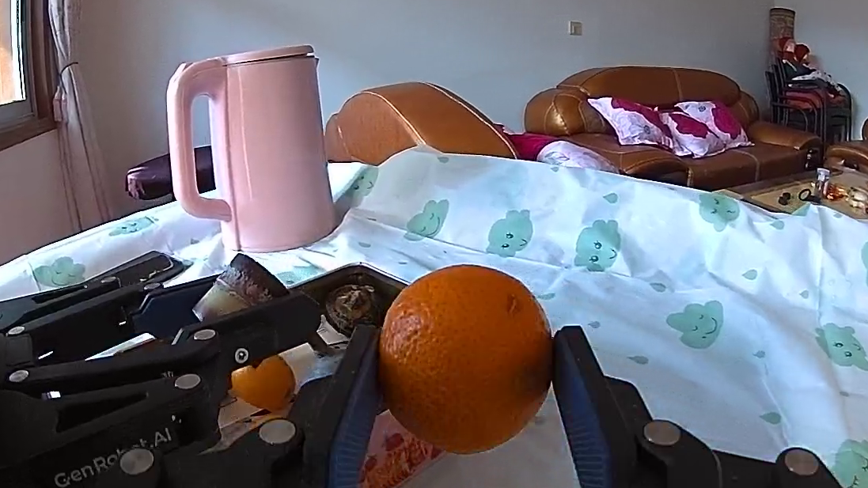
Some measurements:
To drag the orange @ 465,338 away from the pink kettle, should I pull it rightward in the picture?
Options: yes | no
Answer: yes
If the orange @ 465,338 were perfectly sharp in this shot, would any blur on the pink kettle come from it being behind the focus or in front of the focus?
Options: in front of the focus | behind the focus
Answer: behind the focus
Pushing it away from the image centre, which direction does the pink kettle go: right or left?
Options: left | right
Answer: left
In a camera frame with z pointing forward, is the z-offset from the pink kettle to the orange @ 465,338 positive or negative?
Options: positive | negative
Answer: negative
